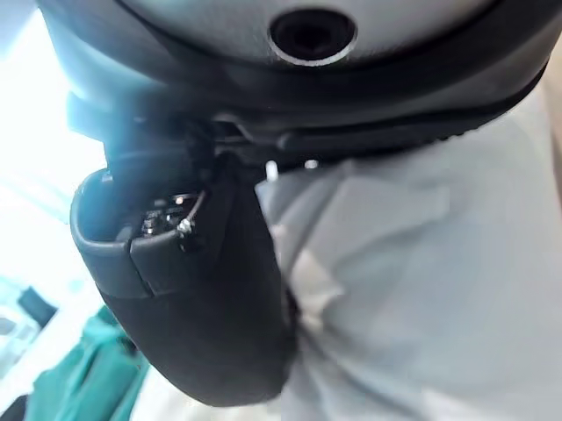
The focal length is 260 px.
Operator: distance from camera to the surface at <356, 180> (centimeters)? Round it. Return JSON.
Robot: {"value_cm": 12}
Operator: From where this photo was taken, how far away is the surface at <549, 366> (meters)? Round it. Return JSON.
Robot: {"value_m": 0.06}
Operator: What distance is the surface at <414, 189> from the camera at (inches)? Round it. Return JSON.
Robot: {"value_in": 4}
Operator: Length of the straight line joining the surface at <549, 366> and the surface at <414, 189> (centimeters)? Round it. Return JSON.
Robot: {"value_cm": 6}
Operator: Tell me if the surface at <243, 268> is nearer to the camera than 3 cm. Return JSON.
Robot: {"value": false}
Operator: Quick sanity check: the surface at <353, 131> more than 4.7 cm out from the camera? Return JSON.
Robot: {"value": true}
